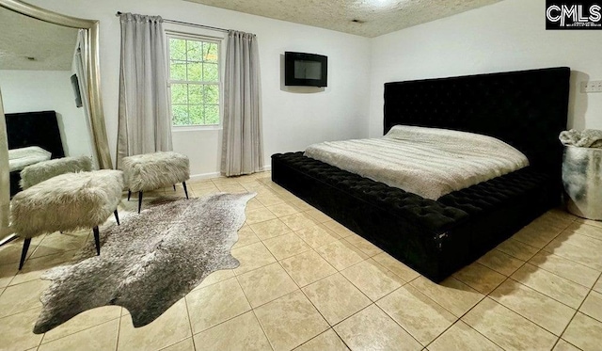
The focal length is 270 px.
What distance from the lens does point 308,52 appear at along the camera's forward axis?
449 centimetres

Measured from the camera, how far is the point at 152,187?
2.75 metres

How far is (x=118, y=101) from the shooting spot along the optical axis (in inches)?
126

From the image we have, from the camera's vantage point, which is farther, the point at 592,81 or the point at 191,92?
the point at 191,92

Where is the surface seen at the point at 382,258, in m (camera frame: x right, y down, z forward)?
(0.59, 0.60, 1.95)

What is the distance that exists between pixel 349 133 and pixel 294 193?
247cm

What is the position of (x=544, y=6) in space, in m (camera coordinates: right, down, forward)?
(2.62, -1.82, 2.88)

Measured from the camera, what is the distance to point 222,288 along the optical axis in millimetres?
1619

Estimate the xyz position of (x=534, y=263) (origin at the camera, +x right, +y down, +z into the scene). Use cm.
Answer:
(161, 61, 185)

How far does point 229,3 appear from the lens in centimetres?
348

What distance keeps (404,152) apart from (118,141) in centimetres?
339

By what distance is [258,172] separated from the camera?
4324 millimetres

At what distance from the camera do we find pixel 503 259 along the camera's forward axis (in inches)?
75.2

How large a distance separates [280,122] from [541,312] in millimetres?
3790

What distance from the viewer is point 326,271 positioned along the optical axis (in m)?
1.79

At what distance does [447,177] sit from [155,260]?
2274 millimetres

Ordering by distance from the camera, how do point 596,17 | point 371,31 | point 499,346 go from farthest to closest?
1. point 371,31
2. point 596,17
3. point 499,346

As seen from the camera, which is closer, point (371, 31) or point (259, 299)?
point (259, 299)

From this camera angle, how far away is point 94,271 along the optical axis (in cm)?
177

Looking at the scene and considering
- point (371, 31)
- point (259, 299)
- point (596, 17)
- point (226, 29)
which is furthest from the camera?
point (371, 31)

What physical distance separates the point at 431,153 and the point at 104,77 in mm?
3850

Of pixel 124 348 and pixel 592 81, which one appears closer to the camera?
pixel 124 348

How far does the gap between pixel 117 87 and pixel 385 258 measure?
11.4ft
